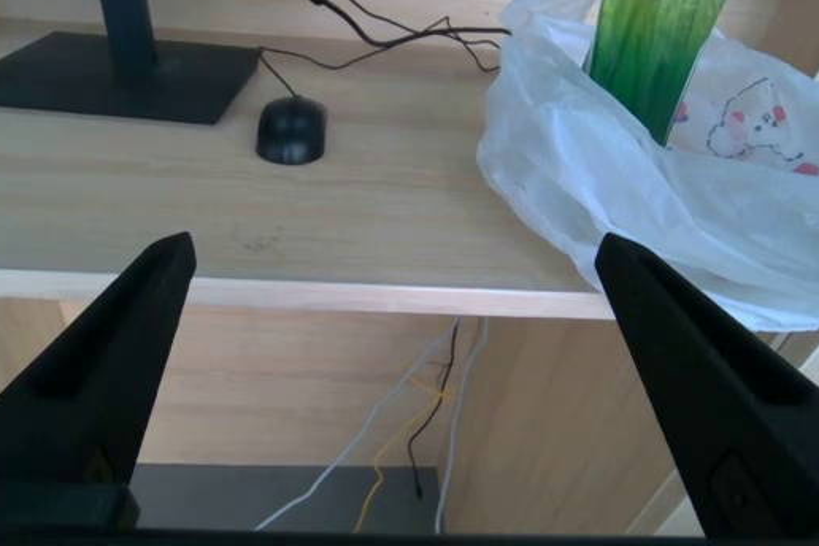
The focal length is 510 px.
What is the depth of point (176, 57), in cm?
50.9
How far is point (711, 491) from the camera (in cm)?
8.6
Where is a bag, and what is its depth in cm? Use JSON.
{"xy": [740, 199], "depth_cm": 21.8}
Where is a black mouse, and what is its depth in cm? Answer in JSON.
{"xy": [292, 118], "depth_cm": 37.8}
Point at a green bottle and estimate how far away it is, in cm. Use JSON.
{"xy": [659, 13], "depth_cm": 26.9}
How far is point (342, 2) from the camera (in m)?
0.63
